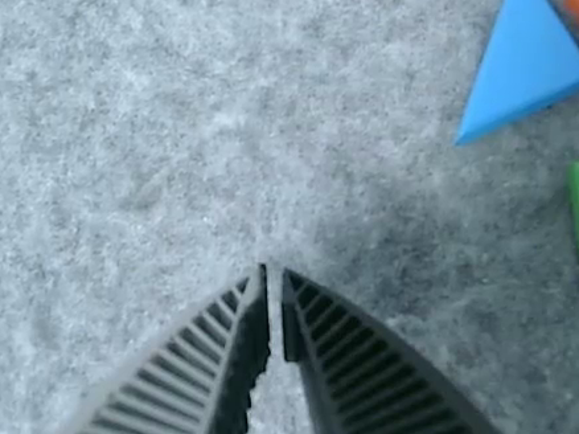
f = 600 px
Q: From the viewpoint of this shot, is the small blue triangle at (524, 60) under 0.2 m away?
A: Yes
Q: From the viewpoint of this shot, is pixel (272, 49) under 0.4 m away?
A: Yes
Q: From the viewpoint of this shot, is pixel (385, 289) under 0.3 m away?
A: Yes
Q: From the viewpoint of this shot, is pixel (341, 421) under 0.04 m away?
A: No
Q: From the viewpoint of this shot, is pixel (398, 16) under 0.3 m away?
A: Yes
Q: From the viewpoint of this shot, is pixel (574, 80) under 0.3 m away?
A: Yes
